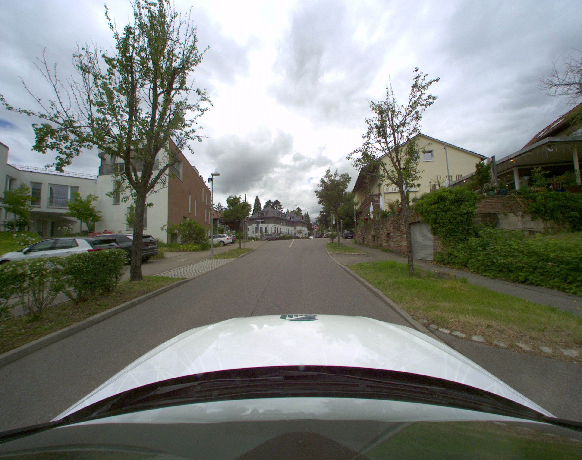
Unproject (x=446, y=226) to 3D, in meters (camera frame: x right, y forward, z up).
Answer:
(6.53, 9.26, 0.13)

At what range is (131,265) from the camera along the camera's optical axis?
6674 millimetres

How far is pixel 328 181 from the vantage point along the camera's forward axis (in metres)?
17.8

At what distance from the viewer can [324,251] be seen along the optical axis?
53.4ft

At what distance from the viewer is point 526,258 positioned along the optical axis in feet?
19.6

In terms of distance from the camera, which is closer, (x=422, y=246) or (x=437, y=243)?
(x=437, y=243)

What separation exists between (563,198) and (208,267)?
51.9 feet

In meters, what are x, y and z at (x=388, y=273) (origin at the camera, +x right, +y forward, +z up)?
(2.80, 6.38, -1.22)

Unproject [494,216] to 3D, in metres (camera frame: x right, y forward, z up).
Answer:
(8.79, 9.49, 0.57)

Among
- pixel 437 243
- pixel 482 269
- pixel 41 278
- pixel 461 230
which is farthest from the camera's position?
pixel 437 243

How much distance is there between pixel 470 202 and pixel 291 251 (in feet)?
37.4

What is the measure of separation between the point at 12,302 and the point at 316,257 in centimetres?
1089

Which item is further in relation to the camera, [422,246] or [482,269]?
[422,246]

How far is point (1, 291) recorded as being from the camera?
11.6ft

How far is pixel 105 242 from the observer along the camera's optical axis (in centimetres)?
1010

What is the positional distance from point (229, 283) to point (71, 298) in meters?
3.72

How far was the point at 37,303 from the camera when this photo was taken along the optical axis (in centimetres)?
420

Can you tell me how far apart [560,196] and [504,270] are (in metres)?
6.42

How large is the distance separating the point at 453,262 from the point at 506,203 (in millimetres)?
3789

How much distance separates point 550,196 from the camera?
9.38 meters

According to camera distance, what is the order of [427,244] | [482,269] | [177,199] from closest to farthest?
[482,269] → [427,244] → [177,199]

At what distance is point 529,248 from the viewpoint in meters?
6.27

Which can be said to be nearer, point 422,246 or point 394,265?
point 394,265
